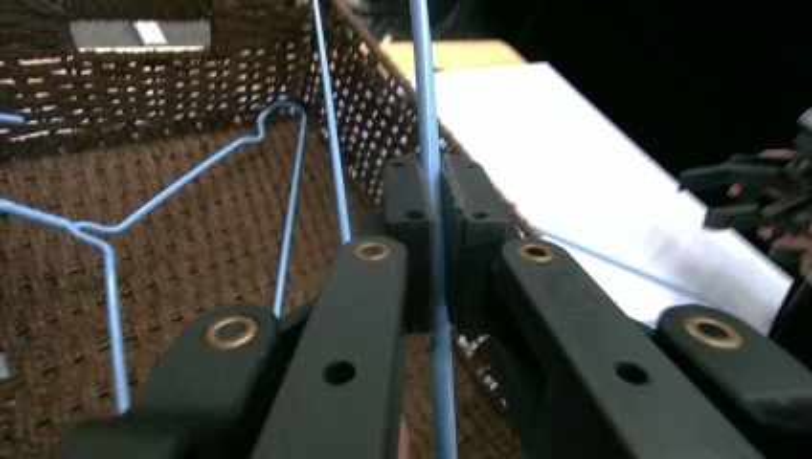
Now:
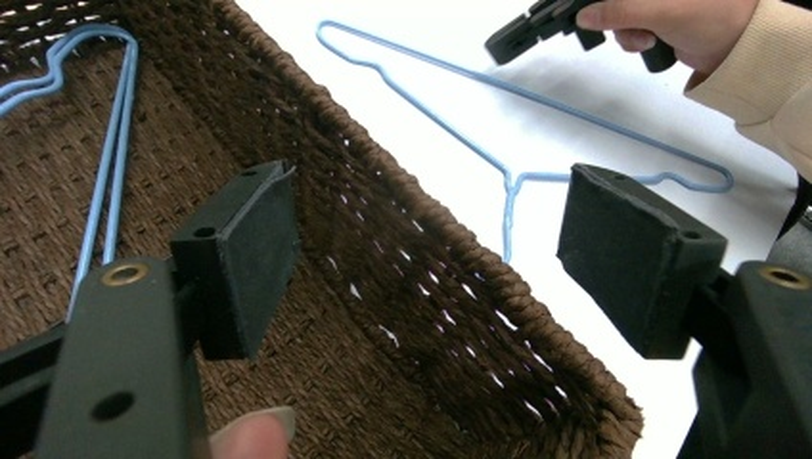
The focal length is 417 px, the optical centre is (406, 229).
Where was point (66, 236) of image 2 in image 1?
[264, 258]
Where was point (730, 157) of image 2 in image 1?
[720, 291]
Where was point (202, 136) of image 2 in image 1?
[352, 201]
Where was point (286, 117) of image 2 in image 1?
hidden
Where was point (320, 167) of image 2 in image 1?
hidden
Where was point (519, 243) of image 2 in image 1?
hidden
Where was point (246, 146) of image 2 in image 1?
hidden
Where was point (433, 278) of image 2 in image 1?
hidden
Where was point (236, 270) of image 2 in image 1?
on the gripper
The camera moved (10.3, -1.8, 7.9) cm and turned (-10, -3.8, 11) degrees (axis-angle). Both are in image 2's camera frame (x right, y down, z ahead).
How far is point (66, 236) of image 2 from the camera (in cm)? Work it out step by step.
Same point in image 1: (264, 258)
Lens distortion: small
Corrected for the turn = (264, 258) rotated by (10, 3.8, -11) degrees = (295, 209)
Shift in x = 295 - 66 = 229 px
Pixels from centre = 295 - 406 = -111 px
Depth = (focal length * move right - pixels from centre * move ahead) / shift = (417 * 10.3 - (-111) * 7.9) / 229 = (4295.1 - (-876.9)) / 229 = 5172 / 229 = 22.6 cm
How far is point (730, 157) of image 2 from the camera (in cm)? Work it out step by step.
Same point in image 1: (720, 291)
Lens distortion: small
Corrected for the turn = (720, 291) rotated by (10, 3.8, -11) degrees = (766, 152)
Shift in x = 766 - 730 = 36 px
Pixels from centre = 766 - 406 = 360 px
Depth = (focal length * move right - pixels from centre * move ahead) / shift = (417 * 10.3 - 360 * 7.9) / 36 = (4295.1 - 2844) / 36 = 1451.1 / 36 = 40.3 cm
